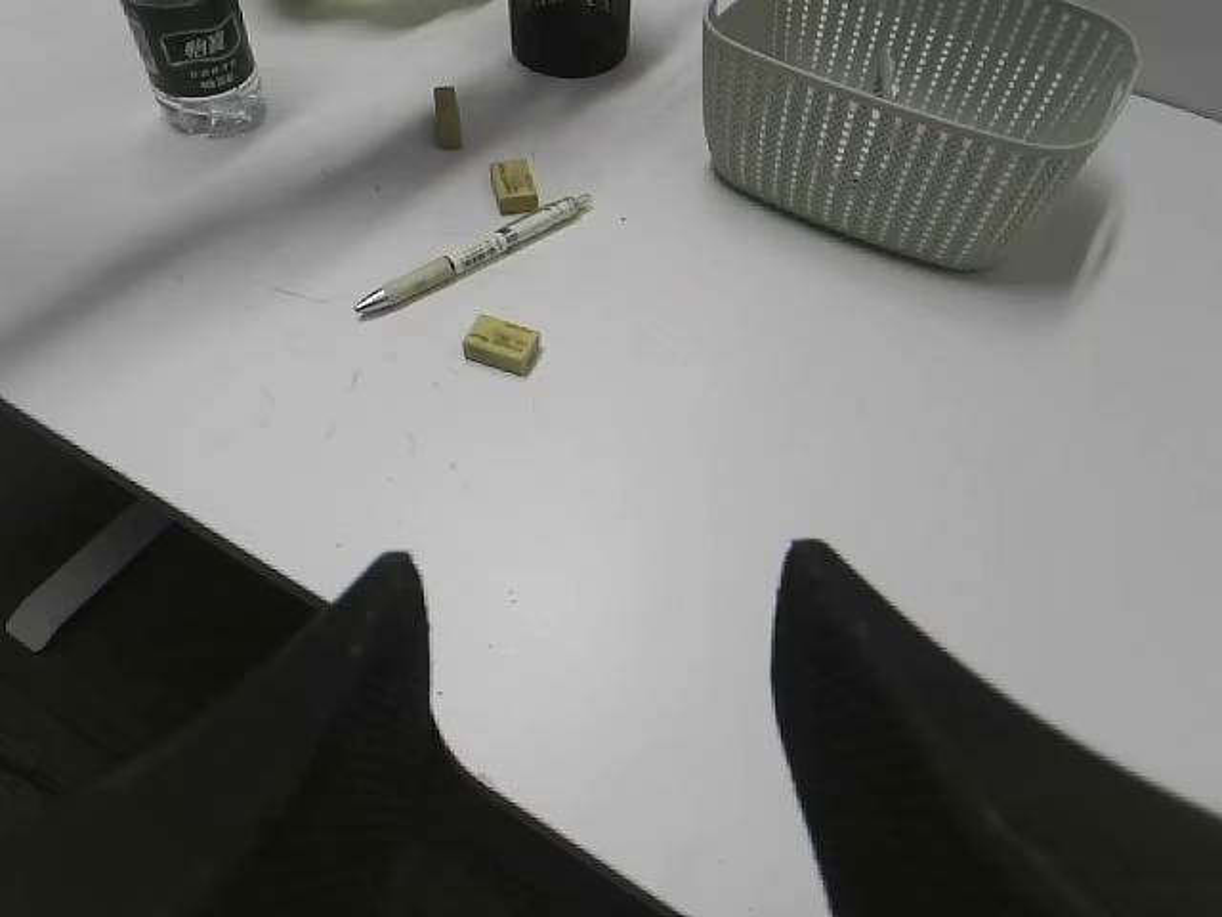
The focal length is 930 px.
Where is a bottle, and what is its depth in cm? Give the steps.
Pixel: (193, 58)
Opposite edges: (147, 75), (250, 47)
Size in pixels = √((250 − 147)² + (75 − 47)²) = 107 px
Physical size ≈ 5.7 cm
Depth = focal length × physical size ÷ size in pixels = 930 × 5.7 ÷ 107 = 49.5 cm
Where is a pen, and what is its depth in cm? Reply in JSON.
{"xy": [474, 255], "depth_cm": 48.1}
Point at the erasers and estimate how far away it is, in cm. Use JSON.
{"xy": [501, 344], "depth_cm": 43.9}
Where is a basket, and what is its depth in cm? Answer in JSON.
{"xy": [917, 125], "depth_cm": 43.6}
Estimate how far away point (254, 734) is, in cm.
7.8
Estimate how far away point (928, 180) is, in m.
0.46
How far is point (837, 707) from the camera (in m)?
0.10
